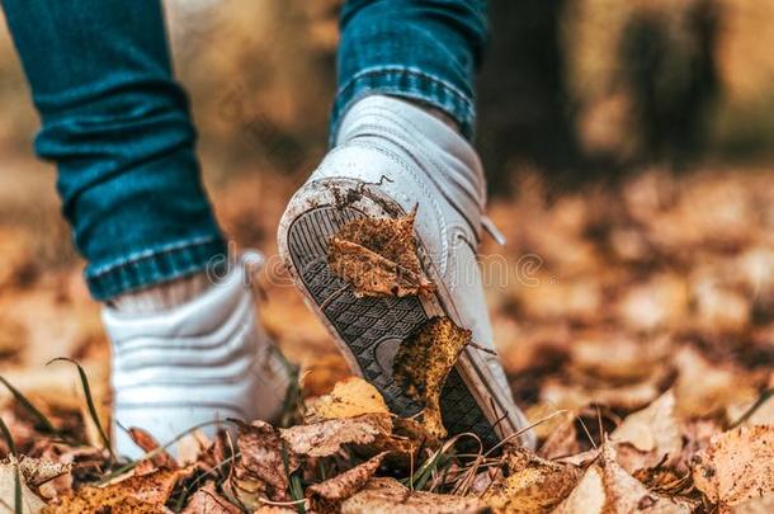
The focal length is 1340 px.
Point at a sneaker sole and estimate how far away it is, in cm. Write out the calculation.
Location: (378, 314)
Opposite edges: (295, 197), (485, 446)
Apparent size = sqrt((485 - 295)^2 + (446 - 197)^2) = 313 px
True size: about 21.4 cm
Depth = focal length * true size / apparent size = 1340 * 21.4 / 313 = 91.6 cm
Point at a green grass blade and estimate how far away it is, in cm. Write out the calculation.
Location: (89, 404)
Opposite edges: (66, 357), (114, 460)
Apparent size = sqrt((114 - 66)^2 + (460 - 357)^2) = 114 px
True size: about 8.3 cm
Depth = focal length * true size / apparent size = 1340 * 8.3 / 114 = 97.6 cm
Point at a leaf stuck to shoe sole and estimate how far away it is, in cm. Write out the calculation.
Location: (429, 366)
Opposite edges: (424, 427), (438, 316)
Apparent size = sqrt((438 - 424)^2 + (427 - 316)^2) = 112 px
True size: about 7.7 cm
Depth = focal length * true size / apparent size = 1340 * 7.7 / 112 = 92.1 cm
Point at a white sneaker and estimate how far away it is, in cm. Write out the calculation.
Location: (447, 243)
Opposite edges: (355, 105), (487, 446)
Apparent size = sqrt((487 - 355)^2 + (446 - 105)^2) = 366 px
True size: about 25.5 cm
Depth = focal length * true size / apparent size = 1340 * 25.5 / 366 = 93.4 cm
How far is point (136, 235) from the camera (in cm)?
102.3
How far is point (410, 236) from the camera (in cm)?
89.2
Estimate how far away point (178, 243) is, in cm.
104.0
